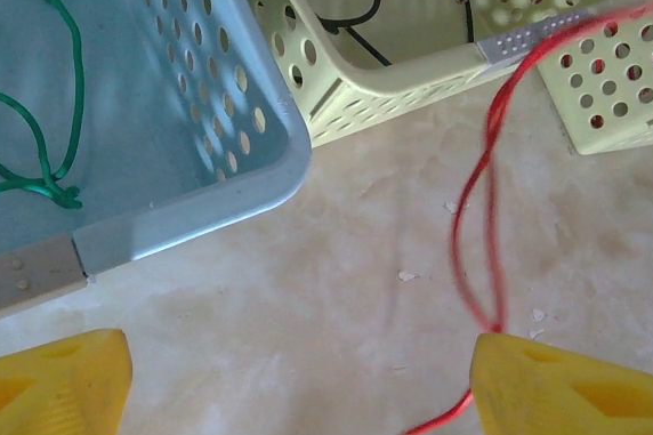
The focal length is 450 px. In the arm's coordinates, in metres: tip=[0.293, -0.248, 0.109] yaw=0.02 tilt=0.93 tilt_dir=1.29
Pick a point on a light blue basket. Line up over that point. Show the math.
Light blue basket: at (196, 141)
Where the gripper would land: (210, 370)
Error right in the picture ~ -0.016 m
Error up in the picture ~ 0.089 m
Picture right, in the arm's axes = (cos(yaw), sin(yaw)) = (cos(0.02), sin(0.02)) = (1.000, 0.020)
Picture up, in the arm's axes = (-sin(yaw), cos(yaw)) = (-0.020, 1.000)
Move = error right * picture right + error up * picture up = -0.016 * (1.000, 0.020) + 0.089 * (-0.020, 1.000) = (-0.018, 0.089) m
Goal = tip + move = (0.293, -0.248) + (-0.018, 0.089) = (0.275, -0.159) m
Distance to move = sqrt((-0.018)**2 + 0.089**2) = 0.091 m
Lined up to begin with (within 0.02 m)? 0.091 >= 0.02, so no
